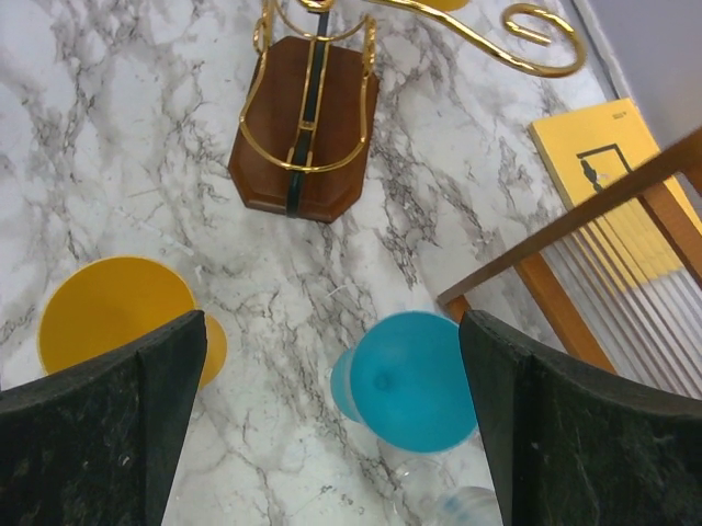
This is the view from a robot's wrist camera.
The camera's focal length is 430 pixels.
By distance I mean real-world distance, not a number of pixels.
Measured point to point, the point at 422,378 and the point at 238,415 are 17.3 cm apart.
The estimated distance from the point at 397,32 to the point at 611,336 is 43.0 cm.
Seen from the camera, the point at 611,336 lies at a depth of 45.0 cm.
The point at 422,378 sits 32.5 cm from the camera.
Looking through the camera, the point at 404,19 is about 53.6 cm away.
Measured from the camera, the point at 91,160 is 42.9 cm away.
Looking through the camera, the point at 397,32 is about 52.8 cm away.
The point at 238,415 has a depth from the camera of 38.4 cm.
